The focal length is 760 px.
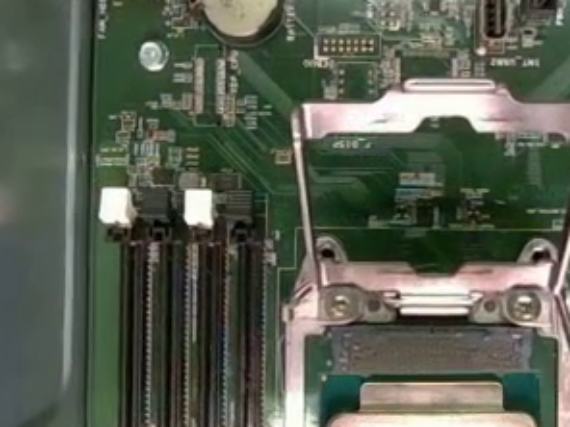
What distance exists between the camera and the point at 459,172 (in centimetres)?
19.6

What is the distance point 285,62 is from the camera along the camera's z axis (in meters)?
0.20

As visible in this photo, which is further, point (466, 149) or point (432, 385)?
point (466, 149)

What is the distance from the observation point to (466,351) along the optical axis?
176mm

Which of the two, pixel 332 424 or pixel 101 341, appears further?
pixel 101 341

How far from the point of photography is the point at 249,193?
0.19 metres

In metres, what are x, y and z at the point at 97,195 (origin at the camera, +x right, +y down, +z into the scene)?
(-0.049, -0.005, 0.210)

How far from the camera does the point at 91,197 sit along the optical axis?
21.1 centimetres

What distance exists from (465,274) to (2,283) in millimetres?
106

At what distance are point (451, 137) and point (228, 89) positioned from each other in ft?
0.20

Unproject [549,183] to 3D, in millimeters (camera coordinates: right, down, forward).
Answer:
(69, -8, 193)

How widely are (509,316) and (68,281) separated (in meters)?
0.11

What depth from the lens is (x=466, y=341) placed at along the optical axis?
174 mm

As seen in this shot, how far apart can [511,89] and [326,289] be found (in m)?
0.07

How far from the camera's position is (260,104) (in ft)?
0.67

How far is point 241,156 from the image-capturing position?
0.20 m

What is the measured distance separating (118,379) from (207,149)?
0.213ft

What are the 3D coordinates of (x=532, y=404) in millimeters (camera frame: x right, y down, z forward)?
(49, 38, 147)

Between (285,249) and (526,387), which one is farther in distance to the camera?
(285,249)

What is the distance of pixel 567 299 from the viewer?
0.623 ft
